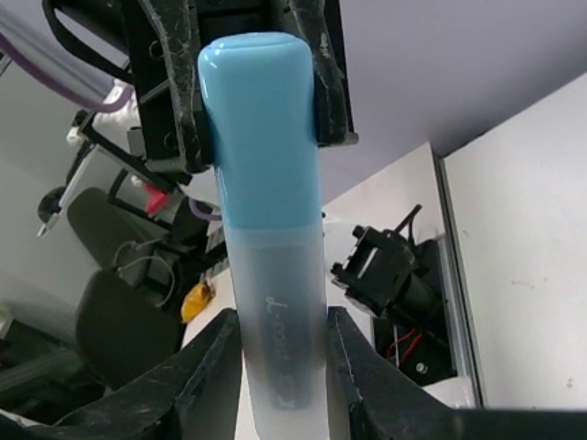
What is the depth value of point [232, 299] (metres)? 1.004 m.
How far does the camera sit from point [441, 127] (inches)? 32.1 in.
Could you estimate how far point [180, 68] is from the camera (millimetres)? 126 mm.
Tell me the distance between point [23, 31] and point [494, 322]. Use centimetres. 70.0 cm.
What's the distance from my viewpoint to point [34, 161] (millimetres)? 2618 mm.
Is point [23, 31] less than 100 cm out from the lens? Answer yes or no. Yes.
